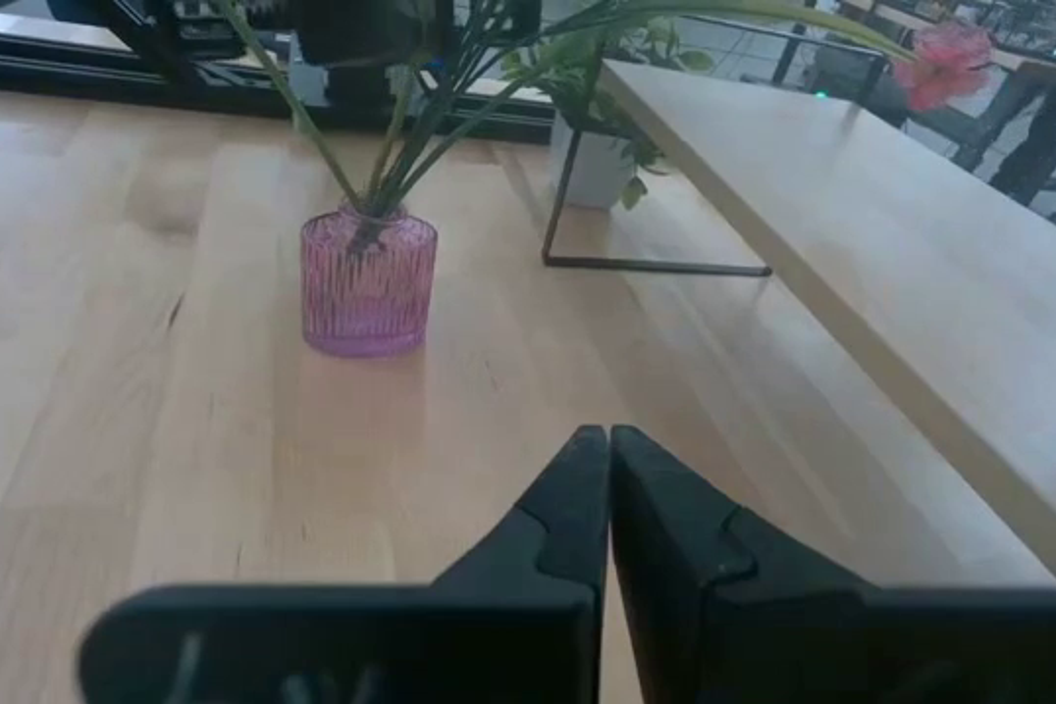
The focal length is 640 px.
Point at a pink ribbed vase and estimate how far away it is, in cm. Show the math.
Position in the image: (364, 283)
Opposite edges: (303, 281), (430, 281)
Size in pixels = 430 - 303 = 127 px
Real size: about 6.2 cm
Depth = focal length * real size / size in pixels = 640 * 6.2 / 127 = 31.2 cm
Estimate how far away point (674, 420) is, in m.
0.364
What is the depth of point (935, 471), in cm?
38.1
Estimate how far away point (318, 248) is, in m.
0.302
